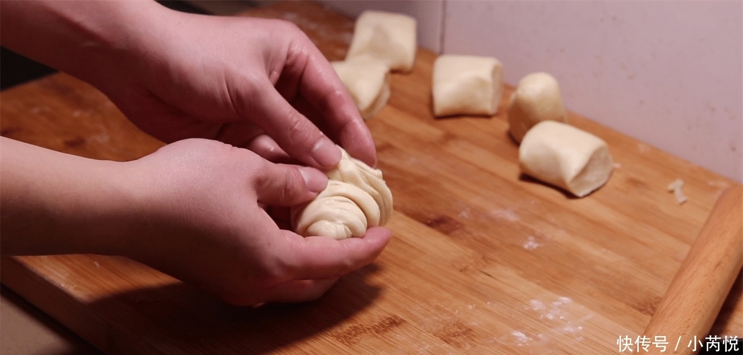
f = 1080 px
Looking at the small dough ball seen at 345,203, how wide is it? Use centimeters.
5.7 cm.
Estimate how far from the lens the small dough ball seen at 345,203 is. Use centimeters.
60.2 cm.
